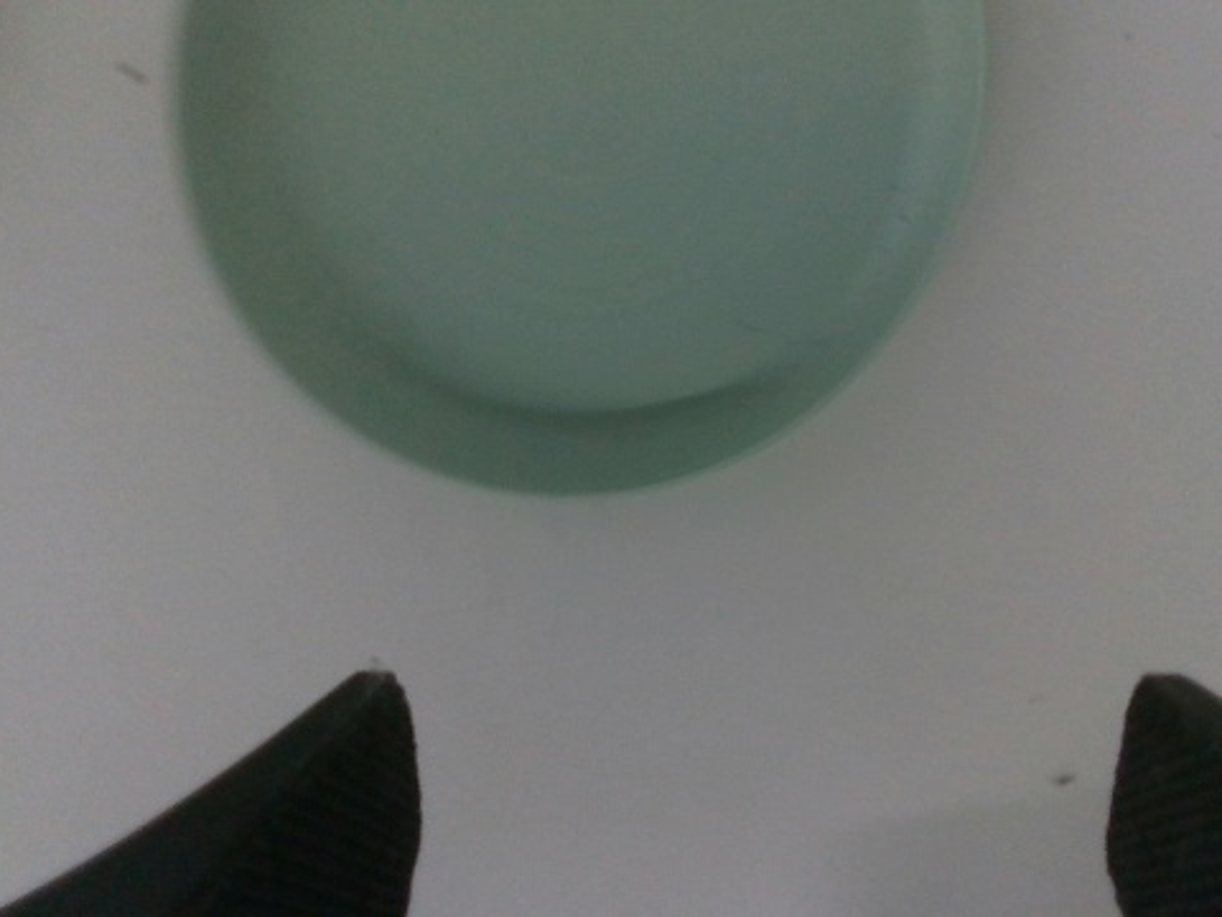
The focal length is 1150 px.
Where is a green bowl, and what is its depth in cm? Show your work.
Position in the image: (579, 212)
Opposite edges: (210, 247), (938, 247)
Span in the image = 938 - 210 = 728 px
Real span ~ 17.3 cm
Distance from the camera = focal length * real span / span in the image = 1150 * 17.3 / 728 = 27.3 cm
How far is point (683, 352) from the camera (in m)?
0.275
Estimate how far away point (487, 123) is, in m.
0.278
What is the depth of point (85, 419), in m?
0.294
